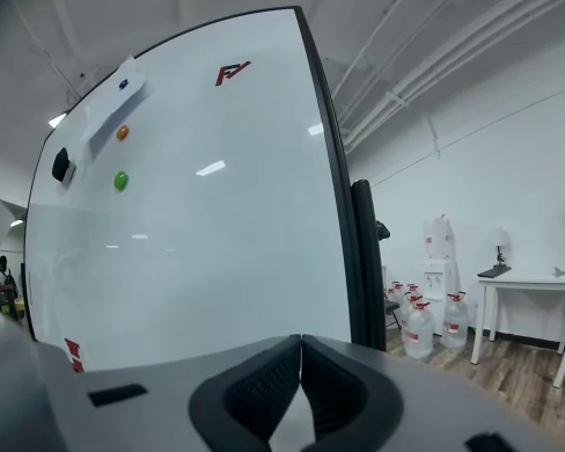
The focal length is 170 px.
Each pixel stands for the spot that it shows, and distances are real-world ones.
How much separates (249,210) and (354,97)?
116.62 inches

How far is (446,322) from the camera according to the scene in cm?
119.4

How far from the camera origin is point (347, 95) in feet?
7.55

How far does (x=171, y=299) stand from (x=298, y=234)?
18.8 centimetres

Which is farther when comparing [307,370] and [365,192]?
[365,192]

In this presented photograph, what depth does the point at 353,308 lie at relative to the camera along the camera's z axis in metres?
0.17

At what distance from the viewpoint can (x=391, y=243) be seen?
7.886ft

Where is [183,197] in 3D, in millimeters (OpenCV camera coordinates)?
(-135, -41, 226)

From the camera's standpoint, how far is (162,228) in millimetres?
222

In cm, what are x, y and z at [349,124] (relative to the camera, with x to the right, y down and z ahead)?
(110.2, -178.0, 271.9)

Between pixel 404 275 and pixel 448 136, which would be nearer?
pixel 448 136

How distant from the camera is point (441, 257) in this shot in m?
1.48

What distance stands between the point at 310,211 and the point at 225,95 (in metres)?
0.24

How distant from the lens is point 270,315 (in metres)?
0.19

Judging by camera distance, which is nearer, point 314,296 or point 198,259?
point 314,296

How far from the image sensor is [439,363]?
0.94m

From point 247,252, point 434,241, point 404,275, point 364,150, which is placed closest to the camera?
point 247,252

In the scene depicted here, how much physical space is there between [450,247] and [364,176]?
6.546ft

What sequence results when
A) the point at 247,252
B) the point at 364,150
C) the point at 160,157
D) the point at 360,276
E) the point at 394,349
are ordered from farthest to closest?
1. the point at 364,150
2. the point at 394,349
3. the point at 160,157
4. the point at 247,252
5. the point at 360,276

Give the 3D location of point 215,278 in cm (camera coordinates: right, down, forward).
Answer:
(-8.2, 6.2, 20.1)

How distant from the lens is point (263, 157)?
0.731 feet

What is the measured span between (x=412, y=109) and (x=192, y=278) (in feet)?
10.33

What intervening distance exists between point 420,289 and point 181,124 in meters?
2.72
